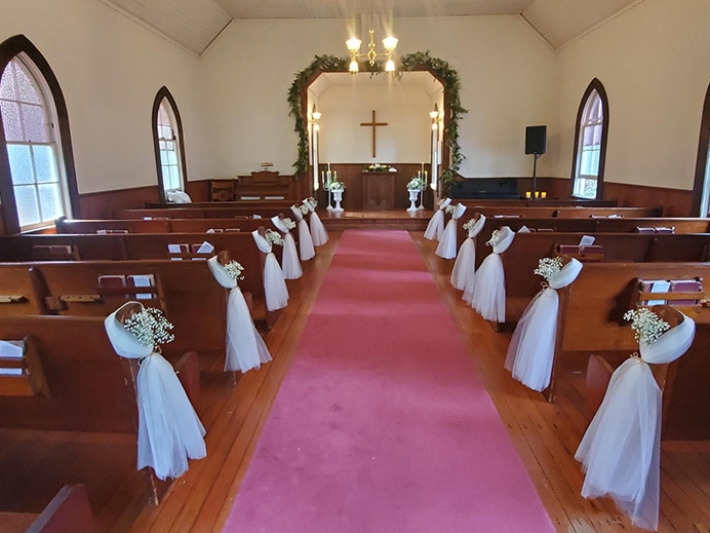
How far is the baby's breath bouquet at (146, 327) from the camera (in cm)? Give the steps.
Edge pixels: (140, 308), (168, 343)
True size ≈ 18.7 cm
Size in pixels = √((168 - 140)² + (343 - 308)²) = 45 px
Focal length ≈ 420 px
Distance from the camera = focal length × true size / size in pixels = 420 × 18.7 / 45 = 174.5 cm
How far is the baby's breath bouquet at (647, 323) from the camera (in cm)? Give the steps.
Edge pixels: (629, 310), (654, 342)
True size ≈ 16.5 cm
Size in pixels = √((654 - 629)² + (342 - 310)²) = 41 px
Distance from the camera = focal length × true size / size in pixels = 420 × 16.5 / 41 = 169.0 cm
